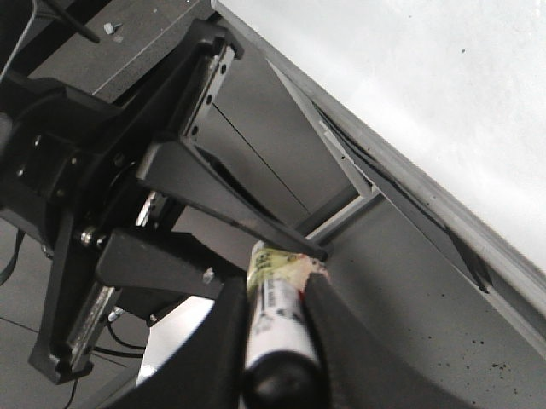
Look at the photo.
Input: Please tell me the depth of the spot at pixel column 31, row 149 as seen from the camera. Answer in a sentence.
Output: The range from the camera to the spot at pixel column 31, row 149 is 15.9 centimetres.
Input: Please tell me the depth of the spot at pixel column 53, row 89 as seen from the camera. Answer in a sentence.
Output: The range from the camera to the spot at pixel column 53, row 89 is 17.6 centimetres.
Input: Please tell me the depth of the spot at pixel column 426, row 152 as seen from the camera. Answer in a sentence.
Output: The range from the camera to the spot at pixel column 426, row 152 is 30.5 centimetres.
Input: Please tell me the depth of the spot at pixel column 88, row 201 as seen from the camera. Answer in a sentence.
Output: The range from the camera to the spot at pixel column 88, row 201 is 16.3 centimetres.
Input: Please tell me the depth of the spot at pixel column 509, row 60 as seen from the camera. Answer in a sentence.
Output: The range from the camera to the spot at pixel column 509, row 60 is 23.4 centimetres.
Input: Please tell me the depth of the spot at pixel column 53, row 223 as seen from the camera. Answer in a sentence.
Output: The range from the camera to the spot at pixel column 53, row 223 is 16.6 centimetres.
